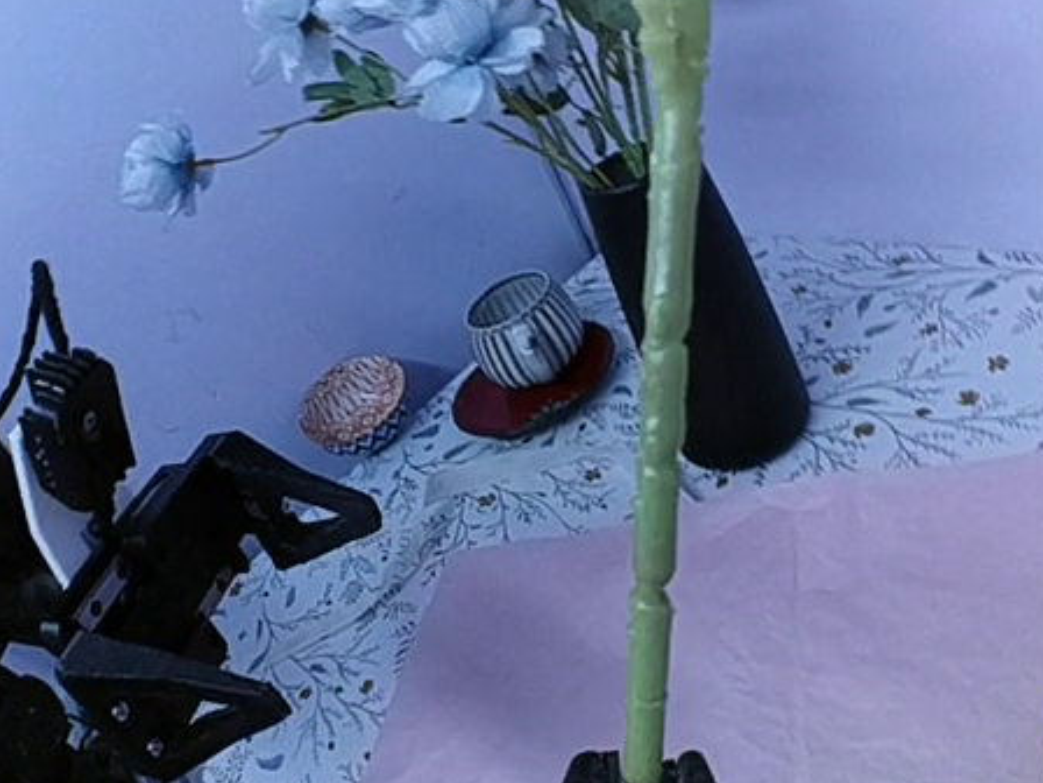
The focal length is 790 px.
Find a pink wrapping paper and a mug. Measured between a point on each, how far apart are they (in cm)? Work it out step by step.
Pink wrapping paper: pixel (883, 639), depth ≈ 38.0 cm
Mug: pixel (524, 322), depth ≈ 65.0 cm
Difference in the image plane ≈ 28.3 cm
Depth difference = 65.0 - 38.0 = 27.0 cm
Straight-line distance = sqrt(difference in the image plane^2 + depth difference^2) = sqrt(28.3^2 + 27.0^2) = 39.1 cm
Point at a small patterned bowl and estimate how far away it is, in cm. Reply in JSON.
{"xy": [355, 404], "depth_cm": 74.6}
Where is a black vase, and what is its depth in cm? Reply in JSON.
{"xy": [748, 392], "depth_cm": 49.4}
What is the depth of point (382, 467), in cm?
71.2
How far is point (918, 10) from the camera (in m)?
0.52
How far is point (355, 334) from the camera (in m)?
0.79
